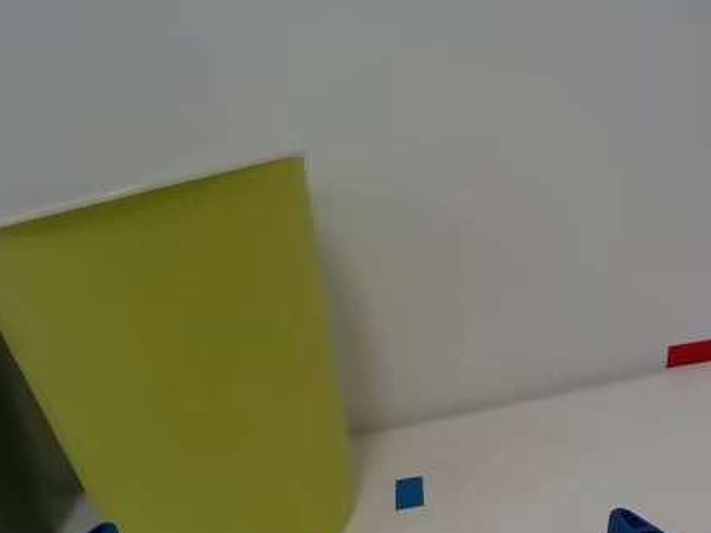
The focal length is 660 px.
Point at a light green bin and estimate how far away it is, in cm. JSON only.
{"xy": [184, 386], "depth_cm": 32.7}
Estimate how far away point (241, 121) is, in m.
0.454
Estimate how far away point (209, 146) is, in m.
0.460
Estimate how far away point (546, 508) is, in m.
0.389
